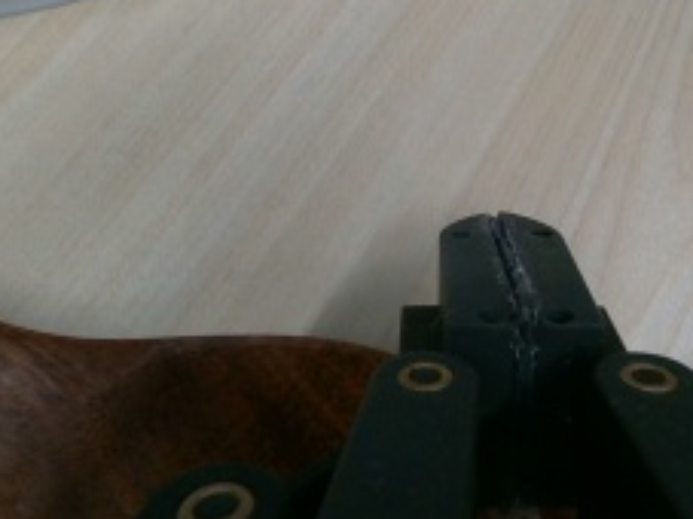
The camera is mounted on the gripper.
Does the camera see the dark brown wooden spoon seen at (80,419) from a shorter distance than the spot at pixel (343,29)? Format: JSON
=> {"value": true}
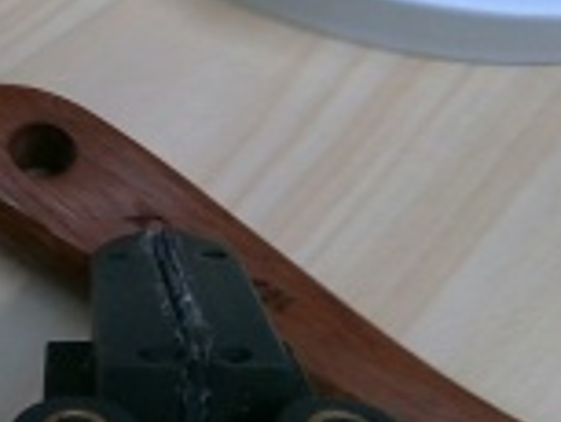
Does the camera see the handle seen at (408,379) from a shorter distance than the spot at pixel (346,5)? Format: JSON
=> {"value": true}
